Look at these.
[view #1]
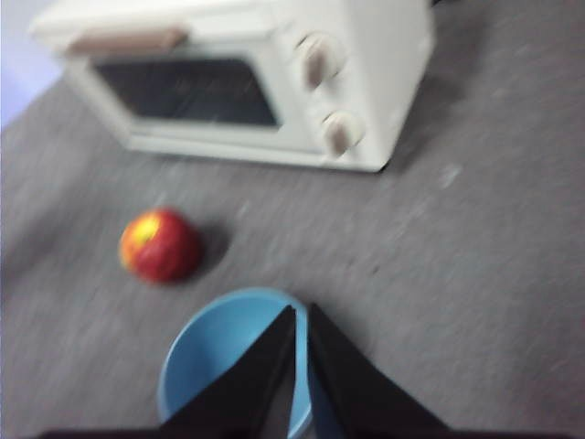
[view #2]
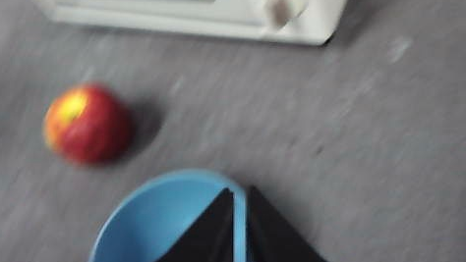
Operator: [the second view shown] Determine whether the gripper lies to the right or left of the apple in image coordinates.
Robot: right
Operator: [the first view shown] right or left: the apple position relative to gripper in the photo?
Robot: left
